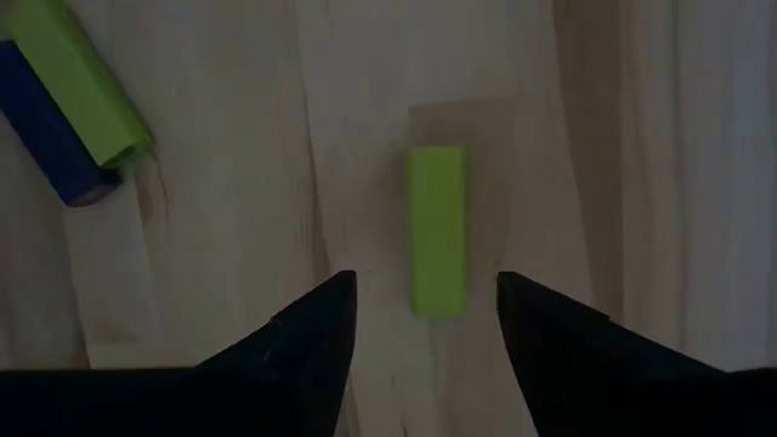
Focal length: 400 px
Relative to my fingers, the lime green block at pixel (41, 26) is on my left.
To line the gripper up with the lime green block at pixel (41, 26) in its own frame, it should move 0.168 meters left and 0.076 meters up.
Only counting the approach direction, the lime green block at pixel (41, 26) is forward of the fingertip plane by 0.099 meters.
